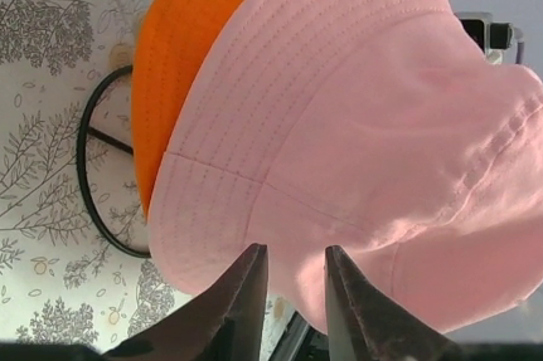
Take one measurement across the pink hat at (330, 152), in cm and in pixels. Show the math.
True size ≈ 17.4 cm
Edge pixels: (225, 25), (470, 321)
Size in pixels = √((470 − 225)² + (321 − 25)²) = 384 px
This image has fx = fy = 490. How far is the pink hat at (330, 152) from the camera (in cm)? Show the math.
Distance from the camera = focal length × true size ÷ size in pixels = 490 × 17.4 ÷ 384 = 22.2 cm
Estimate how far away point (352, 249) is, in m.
0.211
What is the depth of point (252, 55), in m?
0.218
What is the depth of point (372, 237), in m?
0.206
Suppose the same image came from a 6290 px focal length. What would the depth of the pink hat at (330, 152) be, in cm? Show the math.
Distance from the camera = focal length × true size ÷ size in pixels = 6290 × 17.4 ÷ 384 = 285.0 cm
